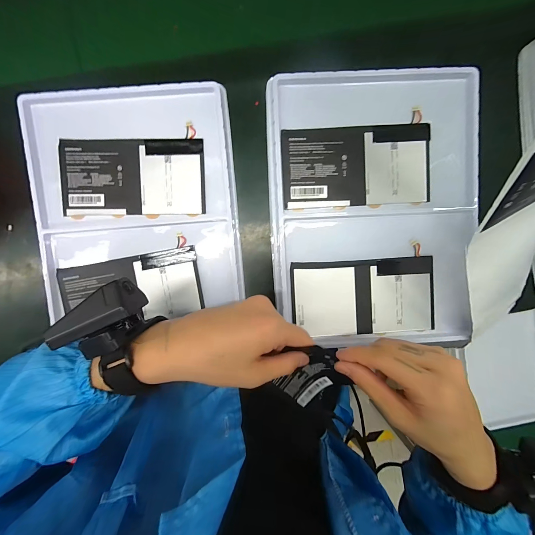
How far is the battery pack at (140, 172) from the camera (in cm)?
30.9
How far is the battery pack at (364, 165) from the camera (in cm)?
29.4
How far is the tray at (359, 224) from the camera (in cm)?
30.3
